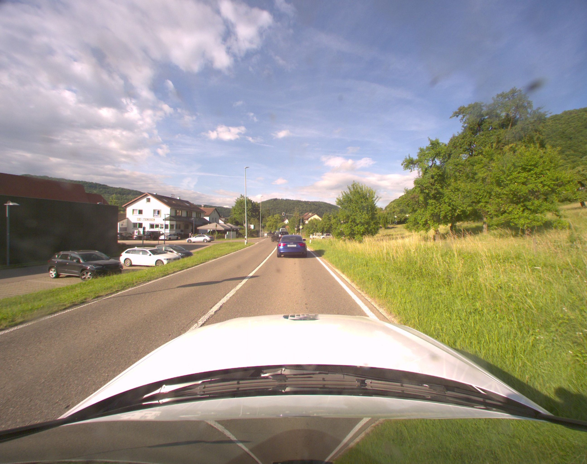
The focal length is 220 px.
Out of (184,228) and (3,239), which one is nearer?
(3,239)

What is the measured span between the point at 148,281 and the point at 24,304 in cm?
259

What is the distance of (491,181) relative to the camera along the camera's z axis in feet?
52.7

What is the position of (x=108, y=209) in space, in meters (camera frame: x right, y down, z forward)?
(-21.90, -2.37, 25.38)

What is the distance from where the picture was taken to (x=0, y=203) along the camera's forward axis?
17.5 metres

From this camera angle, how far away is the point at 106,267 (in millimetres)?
13171

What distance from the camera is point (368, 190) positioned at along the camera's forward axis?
23723 millimetres

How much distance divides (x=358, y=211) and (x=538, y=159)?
12961 mm

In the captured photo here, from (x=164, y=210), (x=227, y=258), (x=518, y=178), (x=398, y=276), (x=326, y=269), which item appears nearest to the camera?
(x=398, y=276)

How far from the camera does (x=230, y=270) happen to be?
888 cm

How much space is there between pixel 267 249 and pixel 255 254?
4700 mm

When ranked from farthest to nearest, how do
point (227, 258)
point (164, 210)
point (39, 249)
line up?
1. point (164, 210)
2. point (39, 249)
3. point (227, 258)

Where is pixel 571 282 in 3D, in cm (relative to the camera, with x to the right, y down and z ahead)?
(535, 100, 429)

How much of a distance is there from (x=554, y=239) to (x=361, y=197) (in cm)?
1480

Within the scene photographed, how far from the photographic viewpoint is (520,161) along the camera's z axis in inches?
570

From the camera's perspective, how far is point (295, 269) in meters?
8.79

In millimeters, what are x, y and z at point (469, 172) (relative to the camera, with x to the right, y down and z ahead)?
(19519, -6571, 24961)

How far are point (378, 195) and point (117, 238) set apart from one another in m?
30.8

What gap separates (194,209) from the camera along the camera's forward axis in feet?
197

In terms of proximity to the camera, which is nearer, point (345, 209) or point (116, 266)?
point (116, 266)

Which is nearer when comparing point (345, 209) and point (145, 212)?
point (345, 209)

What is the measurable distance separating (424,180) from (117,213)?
32.8m

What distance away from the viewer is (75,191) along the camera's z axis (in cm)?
6117
